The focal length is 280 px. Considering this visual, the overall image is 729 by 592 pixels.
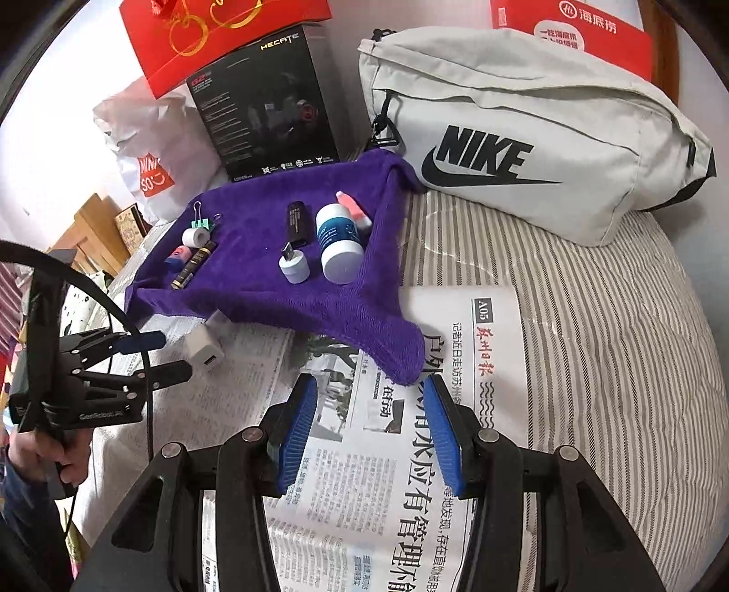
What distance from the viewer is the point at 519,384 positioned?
0.155m

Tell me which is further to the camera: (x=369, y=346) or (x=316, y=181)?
(x=316, y=181)

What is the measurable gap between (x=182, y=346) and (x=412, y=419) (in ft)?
0.757

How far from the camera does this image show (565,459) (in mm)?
59

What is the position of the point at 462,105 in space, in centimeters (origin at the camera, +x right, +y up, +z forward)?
(8.4, 18.8, 19.8)

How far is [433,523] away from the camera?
0.391 ft

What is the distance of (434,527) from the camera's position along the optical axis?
0.385ft

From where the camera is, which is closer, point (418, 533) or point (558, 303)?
point (418, 533)

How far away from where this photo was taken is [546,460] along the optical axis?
6.6 centimetres

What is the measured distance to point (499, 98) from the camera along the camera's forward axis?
178 mm

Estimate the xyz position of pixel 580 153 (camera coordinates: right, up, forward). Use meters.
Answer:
(0.168, 0.126, 0.151)

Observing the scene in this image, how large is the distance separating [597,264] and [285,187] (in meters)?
0.377

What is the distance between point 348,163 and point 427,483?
0.328 metres

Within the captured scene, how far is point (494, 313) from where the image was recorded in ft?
0.602

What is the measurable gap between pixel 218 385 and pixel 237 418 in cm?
3.9

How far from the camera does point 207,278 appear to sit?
0.919ft

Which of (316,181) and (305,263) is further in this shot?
(316,181)
